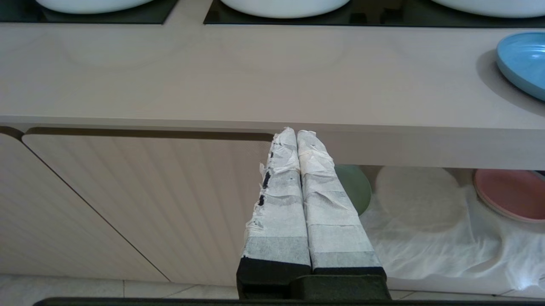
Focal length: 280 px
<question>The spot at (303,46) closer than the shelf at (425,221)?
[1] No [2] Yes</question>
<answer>2</answer>
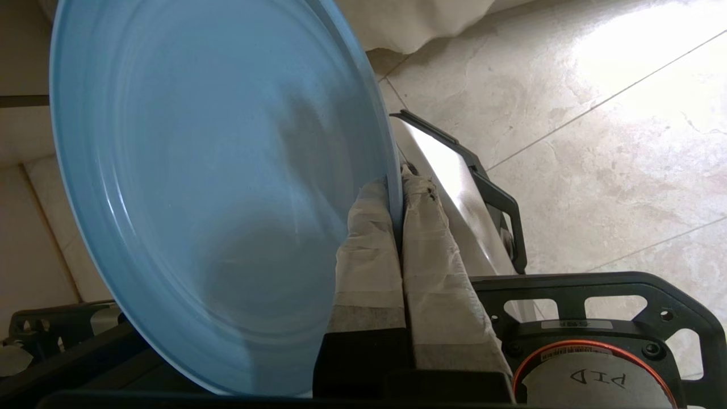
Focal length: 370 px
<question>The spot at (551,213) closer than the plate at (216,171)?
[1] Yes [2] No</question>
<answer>2</answer>
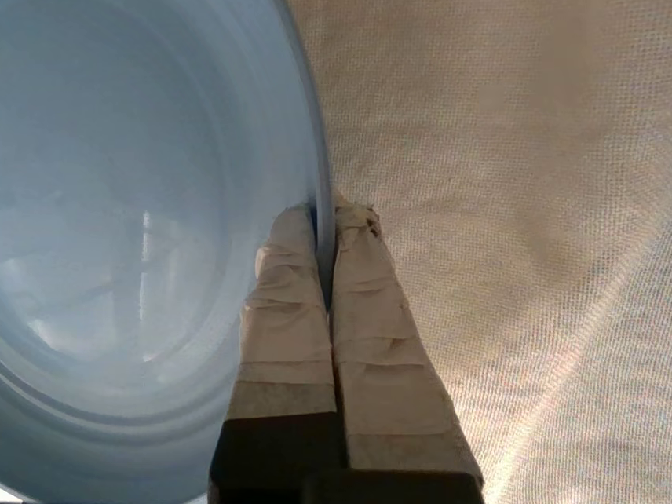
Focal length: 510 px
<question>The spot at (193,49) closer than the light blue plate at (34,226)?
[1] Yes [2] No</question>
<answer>1</answer>
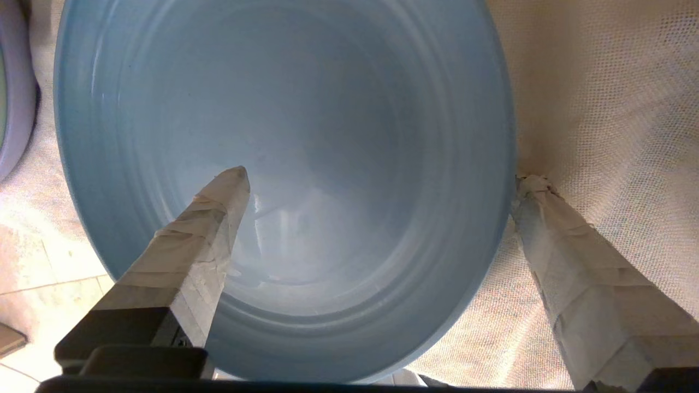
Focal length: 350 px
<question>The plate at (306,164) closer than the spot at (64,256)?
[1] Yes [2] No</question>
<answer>1</answer>
